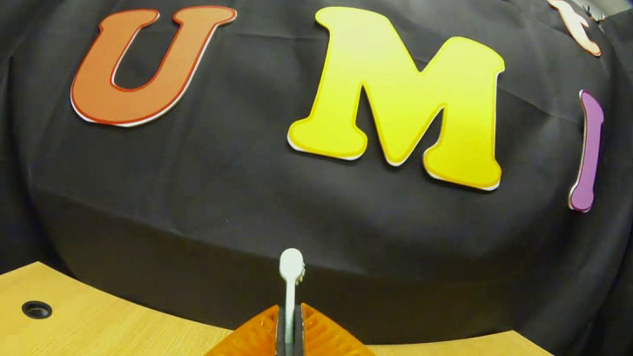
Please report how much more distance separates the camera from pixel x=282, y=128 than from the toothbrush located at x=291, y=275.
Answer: 213 mm
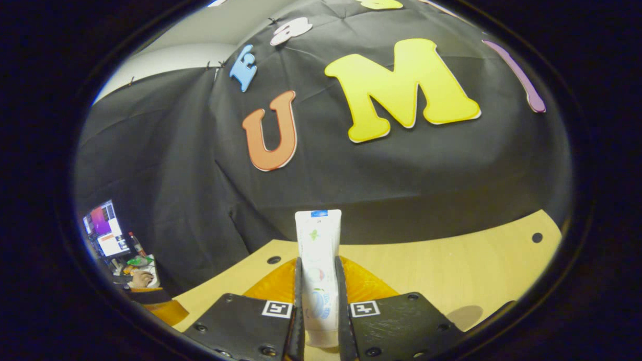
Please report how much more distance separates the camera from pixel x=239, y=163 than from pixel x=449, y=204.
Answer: 422 mm
